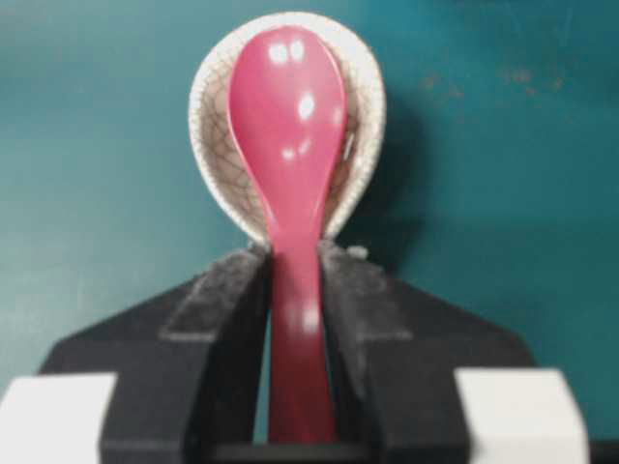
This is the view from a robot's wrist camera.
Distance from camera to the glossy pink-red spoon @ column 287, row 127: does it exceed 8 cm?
yes
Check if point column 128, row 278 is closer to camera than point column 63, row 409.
no
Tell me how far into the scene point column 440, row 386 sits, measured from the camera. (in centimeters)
Looks like 7.8 cm.
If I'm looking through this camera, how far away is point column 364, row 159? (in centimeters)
Looks like 17.6 cm.
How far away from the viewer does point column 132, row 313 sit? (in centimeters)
Estimated at 9.9 cm.
